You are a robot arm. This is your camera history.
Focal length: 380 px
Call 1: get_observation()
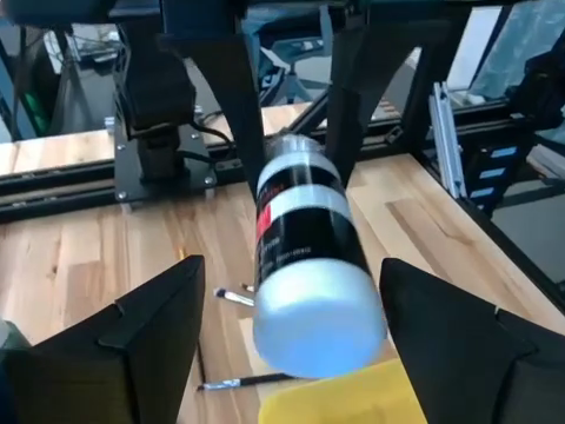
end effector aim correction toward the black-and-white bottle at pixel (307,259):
Right: 0.1 inches and up: 0.4 inches.
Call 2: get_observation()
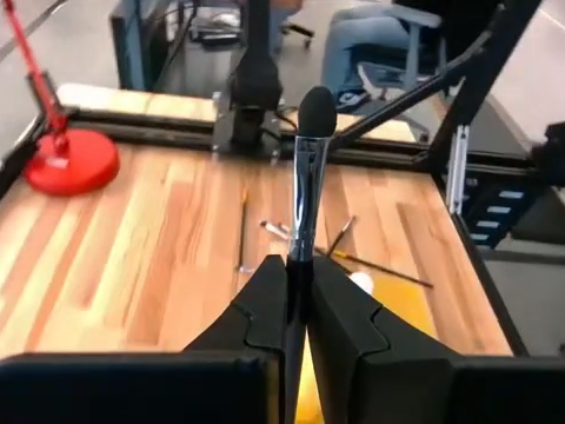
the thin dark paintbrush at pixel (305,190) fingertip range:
1.1 inches.
